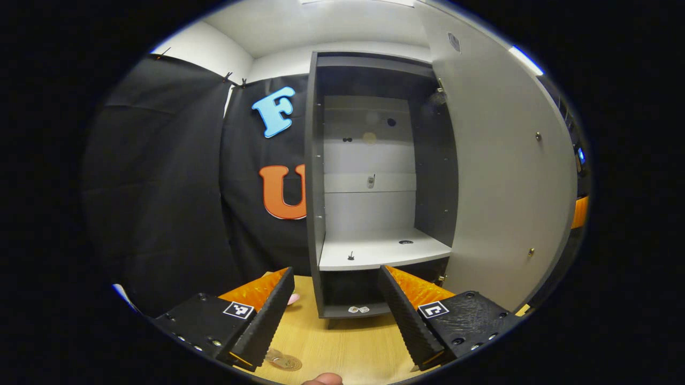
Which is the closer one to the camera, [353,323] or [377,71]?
[377,71]

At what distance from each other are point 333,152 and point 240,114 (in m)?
0.663

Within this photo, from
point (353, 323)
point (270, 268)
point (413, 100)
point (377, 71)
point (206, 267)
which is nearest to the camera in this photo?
point (377, 71)

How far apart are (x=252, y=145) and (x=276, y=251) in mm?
627

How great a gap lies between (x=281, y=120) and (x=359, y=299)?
92.3cm

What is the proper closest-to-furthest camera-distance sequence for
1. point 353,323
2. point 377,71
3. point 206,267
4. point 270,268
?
point 377,71, point 353,323, point 206,267, point 270,268

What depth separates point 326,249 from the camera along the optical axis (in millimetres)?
415

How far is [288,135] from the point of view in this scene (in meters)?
0.761

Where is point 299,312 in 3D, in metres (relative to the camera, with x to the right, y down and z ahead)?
(-0.154, 0.487, 0.479)

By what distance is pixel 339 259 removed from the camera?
362 mm

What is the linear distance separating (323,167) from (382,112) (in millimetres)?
330

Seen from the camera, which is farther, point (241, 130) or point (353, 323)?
point (241, 130)

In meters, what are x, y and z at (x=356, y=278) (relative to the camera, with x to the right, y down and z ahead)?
(0.053, 0.337, 0.543)

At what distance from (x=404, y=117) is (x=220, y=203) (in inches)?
37.55

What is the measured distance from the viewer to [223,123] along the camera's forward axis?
0.701m

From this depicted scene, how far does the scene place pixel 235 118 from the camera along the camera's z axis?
2.401ft

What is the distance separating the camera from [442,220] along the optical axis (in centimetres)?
40.8

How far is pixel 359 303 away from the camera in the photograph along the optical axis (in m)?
0.398

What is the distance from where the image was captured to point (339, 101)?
1.830 feet

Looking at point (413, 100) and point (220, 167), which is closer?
point (413, 100)

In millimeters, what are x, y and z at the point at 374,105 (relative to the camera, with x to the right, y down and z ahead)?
(126, -390, 565)

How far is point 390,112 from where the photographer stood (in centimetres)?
56.8

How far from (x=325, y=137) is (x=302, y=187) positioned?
0.971ft
